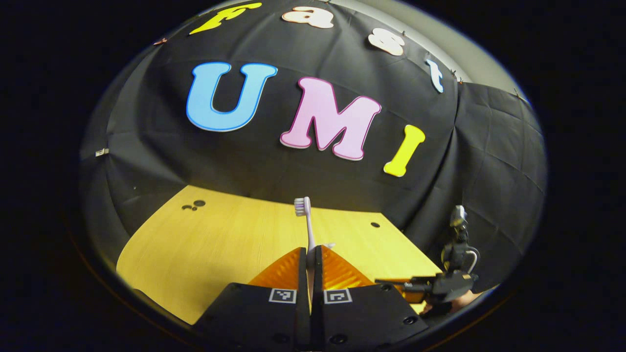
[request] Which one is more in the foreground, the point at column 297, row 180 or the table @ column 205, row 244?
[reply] The table @ column 205, row 244 is the nearer one.
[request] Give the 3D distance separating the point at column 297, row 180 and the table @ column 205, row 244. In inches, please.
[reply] Best guess: 17.7 in.
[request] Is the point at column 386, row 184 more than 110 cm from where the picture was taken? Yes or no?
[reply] No
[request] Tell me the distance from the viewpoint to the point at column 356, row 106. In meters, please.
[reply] Estimated at 0.519 m.
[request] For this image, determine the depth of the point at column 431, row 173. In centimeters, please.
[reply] Roughly 76.3 cm from the viewpoint.
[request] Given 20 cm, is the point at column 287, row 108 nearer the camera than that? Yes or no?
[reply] No
